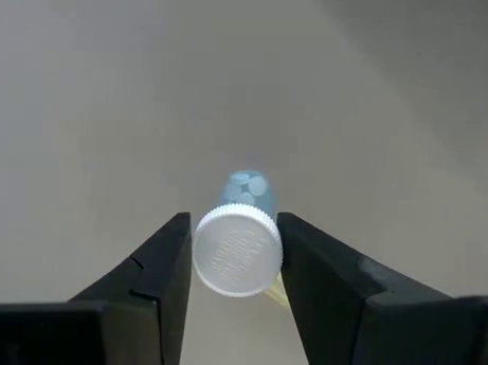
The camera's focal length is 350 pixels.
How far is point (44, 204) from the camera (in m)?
0.183
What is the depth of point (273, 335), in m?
0.180
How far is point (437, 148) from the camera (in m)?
0.163
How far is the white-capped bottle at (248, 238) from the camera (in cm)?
9.1
